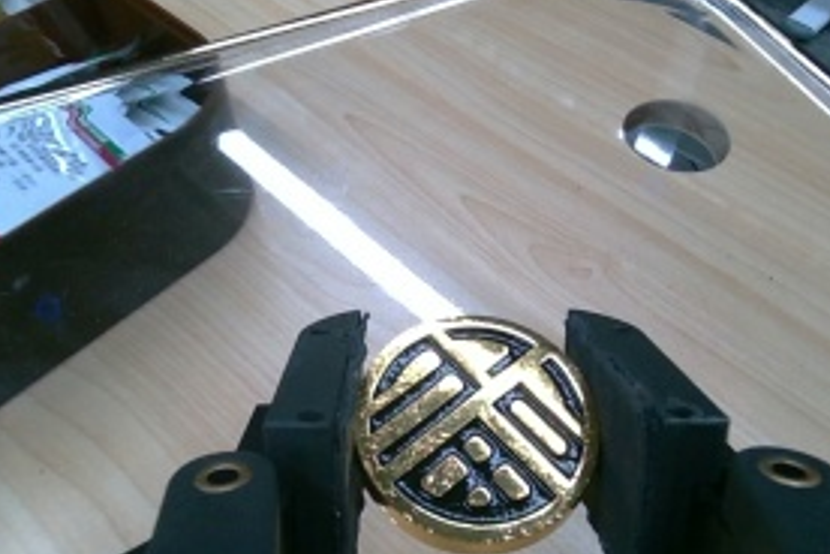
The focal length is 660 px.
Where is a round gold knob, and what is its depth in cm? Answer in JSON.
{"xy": [473, 426], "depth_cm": 8.7}
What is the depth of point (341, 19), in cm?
36.3
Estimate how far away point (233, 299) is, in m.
0.263
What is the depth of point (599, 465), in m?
0.086
